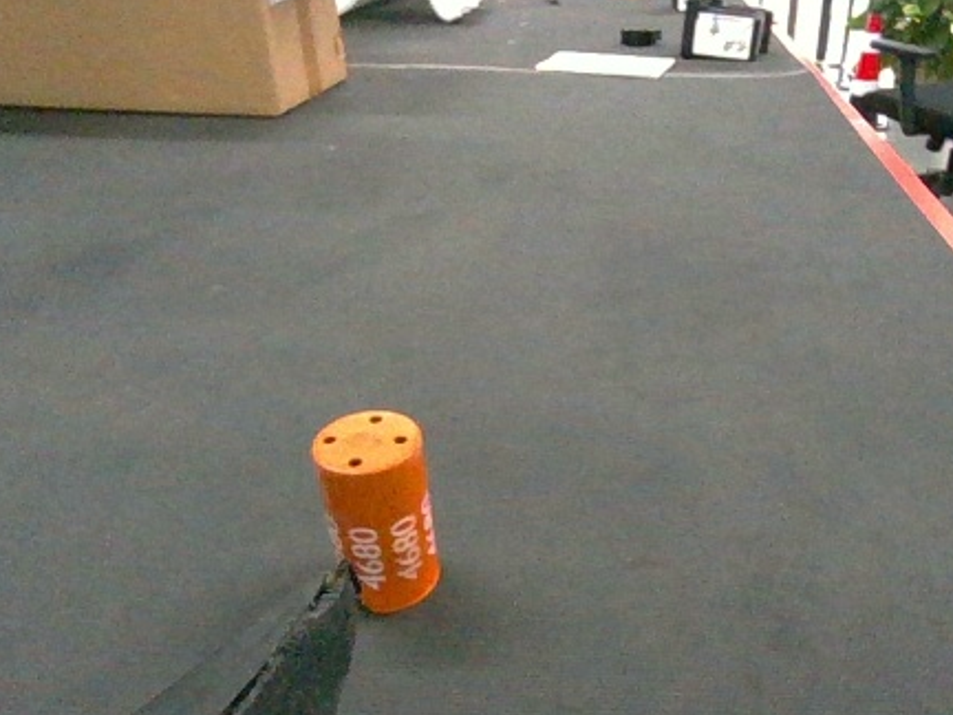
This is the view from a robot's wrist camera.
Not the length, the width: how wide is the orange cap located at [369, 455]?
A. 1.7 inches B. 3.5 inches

A

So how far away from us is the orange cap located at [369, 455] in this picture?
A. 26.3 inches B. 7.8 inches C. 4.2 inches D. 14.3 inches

D

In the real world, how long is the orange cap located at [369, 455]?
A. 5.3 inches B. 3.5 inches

B

